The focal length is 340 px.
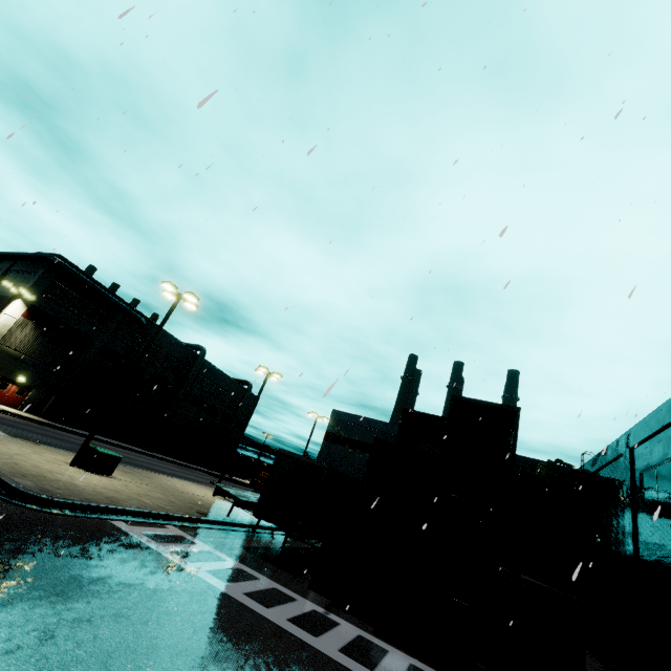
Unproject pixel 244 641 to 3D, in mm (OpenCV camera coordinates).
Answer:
(-1755, 5914, 6492)

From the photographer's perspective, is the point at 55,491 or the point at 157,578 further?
the point at 55,491

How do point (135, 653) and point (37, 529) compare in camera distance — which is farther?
point (37, 529)

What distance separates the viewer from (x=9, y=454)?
13.2 metres

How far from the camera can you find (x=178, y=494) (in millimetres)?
19234

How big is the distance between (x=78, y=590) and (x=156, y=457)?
42.0m

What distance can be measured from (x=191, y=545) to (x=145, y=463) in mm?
24129

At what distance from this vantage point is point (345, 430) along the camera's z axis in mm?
35031

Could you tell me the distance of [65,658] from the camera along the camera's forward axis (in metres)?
4.37

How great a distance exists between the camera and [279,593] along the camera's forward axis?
9.88 m

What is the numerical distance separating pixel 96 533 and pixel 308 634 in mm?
6278

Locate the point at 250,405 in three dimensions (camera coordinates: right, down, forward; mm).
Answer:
(-16523, 13482, 64875)

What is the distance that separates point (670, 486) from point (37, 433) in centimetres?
3698

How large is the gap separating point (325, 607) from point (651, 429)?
1636 cm

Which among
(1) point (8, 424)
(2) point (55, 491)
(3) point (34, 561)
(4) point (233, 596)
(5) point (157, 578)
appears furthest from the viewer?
(1) point (8, 424)

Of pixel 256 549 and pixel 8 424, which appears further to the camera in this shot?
pixel 8 424

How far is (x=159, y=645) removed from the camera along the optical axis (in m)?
5.38

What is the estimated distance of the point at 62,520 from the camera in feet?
30.1

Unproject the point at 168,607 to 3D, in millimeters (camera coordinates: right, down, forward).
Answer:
(-3322, 5404, 6664)

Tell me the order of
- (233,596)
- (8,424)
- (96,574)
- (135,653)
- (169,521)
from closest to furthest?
1. (135,653)
2. (96,574)
3. (233,596)
4. (169,521)
5. (8,424)

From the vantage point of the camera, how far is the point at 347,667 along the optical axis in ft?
23.0

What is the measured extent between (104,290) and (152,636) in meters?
40.7

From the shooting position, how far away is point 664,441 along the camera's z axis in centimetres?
1475
